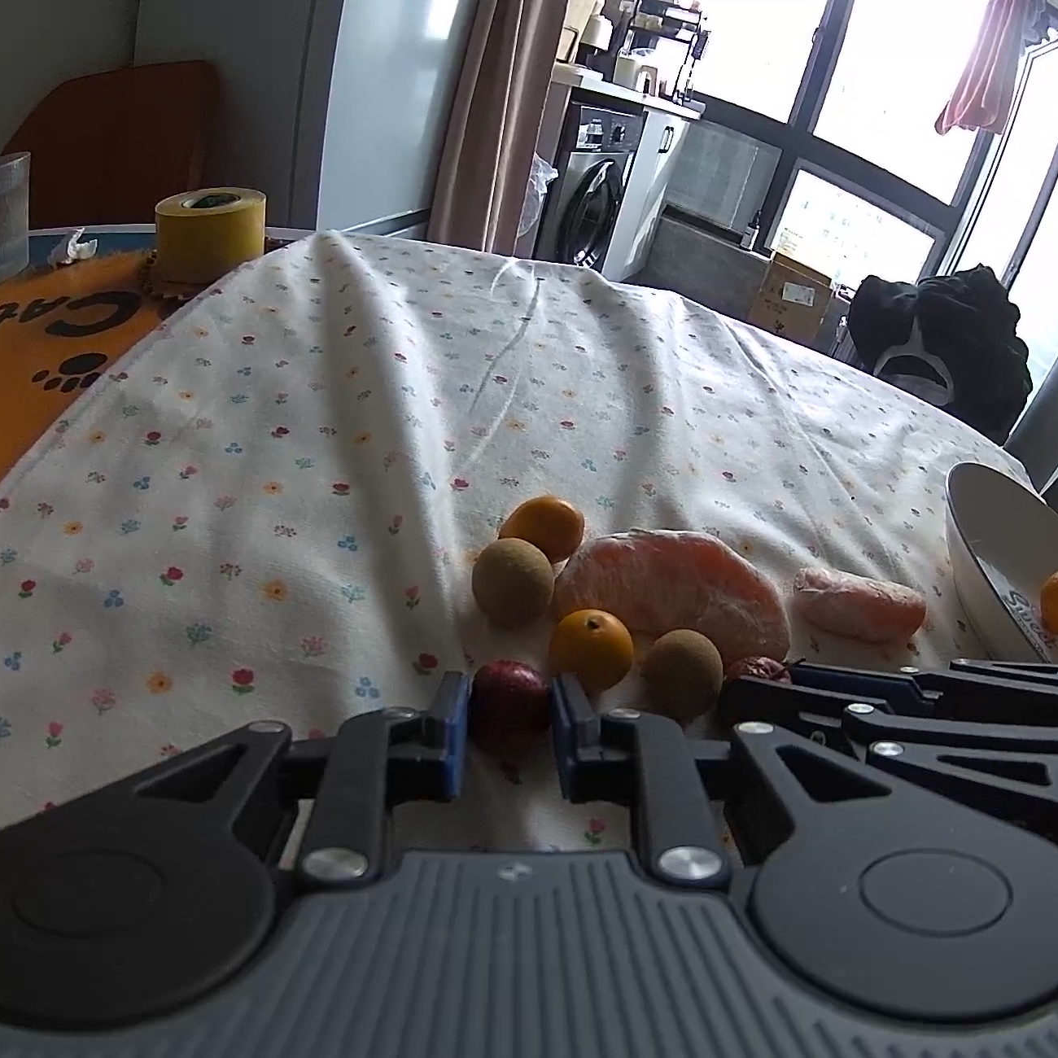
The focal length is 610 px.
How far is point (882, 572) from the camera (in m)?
0.27
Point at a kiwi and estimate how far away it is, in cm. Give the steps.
Location: (512, 582)
Edge pixels: (493, 542), (532, 620)
Size in pixels = sqrt((532 - 493)^2 + (620 - 542)^2) = 87 px
Physical size: about 2.7 cm
Depth = focal length * physical size / size in pixels = 610 * 2.7 / 87 = 18.9 cm
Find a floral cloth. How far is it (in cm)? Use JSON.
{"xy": [250, 526], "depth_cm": 20.0}
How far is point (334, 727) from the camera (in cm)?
15.8
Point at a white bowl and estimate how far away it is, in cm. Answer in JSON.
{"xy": [1009, 541], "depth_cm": 30.5}
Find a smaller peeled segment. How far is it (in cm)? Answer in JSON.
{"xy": [842, 604], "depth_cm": 21.9}
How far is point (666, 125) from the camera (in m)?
1.87
